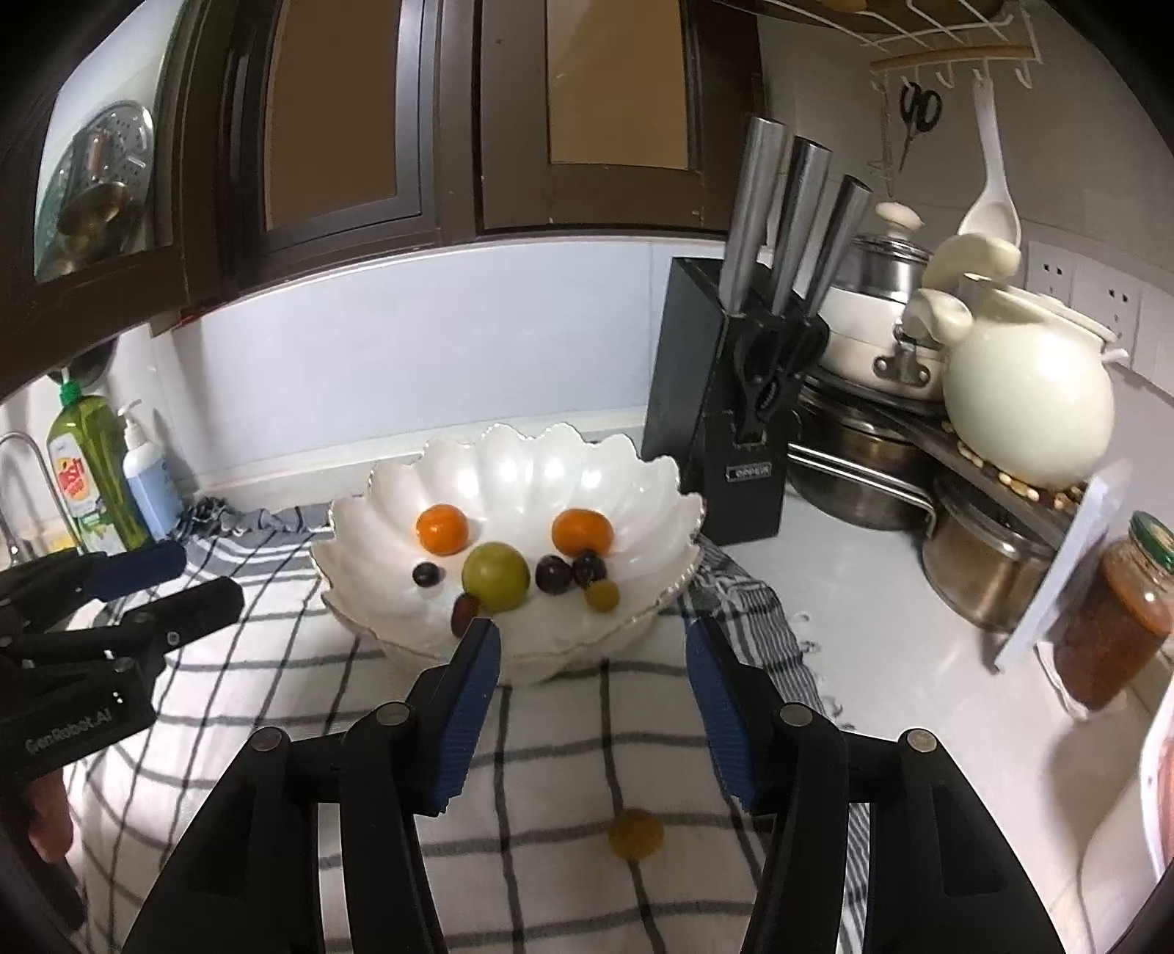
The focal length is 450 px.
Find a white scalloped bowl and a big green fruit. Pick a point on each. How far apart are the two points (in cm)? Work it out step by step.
White scalloped bowl: at (645, 492), depth ≈ 37.5 cm
Big green fruit: at (497, 577), depth ≈ 29.3 cm
Difference in the image plane ≈ 12.1 cm
Depth difference = 37.5 − 29.3 = 8.2 cm
Distance = √(difference in the image plane² + depth difference²) = √(12.1² + 8.2²) = 14.6 cm
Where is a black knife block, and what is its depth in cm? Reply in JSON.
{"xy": [718, 412], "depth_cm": 33.0}
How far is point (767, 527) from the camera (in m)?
0.381
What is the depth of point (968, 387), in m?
0.227
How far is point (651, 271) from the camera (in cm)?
42.7
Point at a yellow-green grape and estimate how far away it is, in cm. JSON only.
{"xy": [636, 834], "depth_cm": 16.6}
